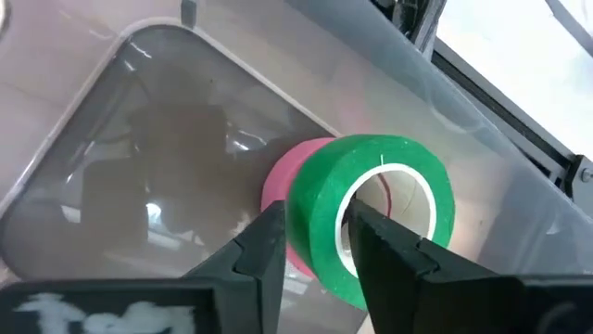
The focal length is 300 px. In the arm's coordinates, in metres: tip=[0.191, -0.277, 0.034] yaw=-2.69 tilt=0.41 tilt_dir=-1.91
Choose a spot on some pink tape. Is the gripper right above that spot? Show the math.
Pink tape: at (276, 186)
Where the gripper would land: (323, 218)
Gap right in the image ≈ -0.009 m
Gap up in the image ≈ 0.008 m
Image right, in the arm's axes = (cos(yaw), sin(yaw)) = (cos(-2.69), sin(-2.69)) = (-0.900, -0.436)
Image up, in the arm's axes = (-sin(yaw), cos(yaw)) = (0.436, -0.900)
Move = gap right · image right + gap up · image up = -0.009 · (-0.900, -0.436) + 0.008 · (0.436, -0.900) = (0.012, -0.003) m
New position = tip + move = (0.191, -0.277) + (0.012, -0.003) = (0.203, -0.280) m
Distance to move = √(0.012² + (-0.003)²) = 0.012 m
Lined up (within 0.02 m)? 0.012 < 0.02, so yes
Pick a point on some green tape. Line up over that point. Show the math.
Green tape: at (408, 162)
Where the gripper would land: (323, 218)
Gap right in the image ≈ 0.028 m
Gap up in the image ≈ 0.021 m
Image right, in the arm's axes = (cos(yaw), sin(yaw)) = (cos(-2.69), sin(-2.69)) = (-0.900, -0.436)
Image up, in the arm's axes = (-sin(yaw), cos(yaw)) = (0.436, -0.900)
Move = gap right · image right + gap up · image up = 0.028 · (-0.900, -0.436) + 0.021 · (0.436, -0.900) = (-0.016, -0.031) m
New position = tip + move = (0.191, -0.277) + (-0.016, -0.031) = (0.175, -0.308) m
Distance to move = √((-0.016)² + (-0.031)²) = 0.035 m
Lined up before the move (within 0.02 m)? 0.035 ≥ 0.02, so no
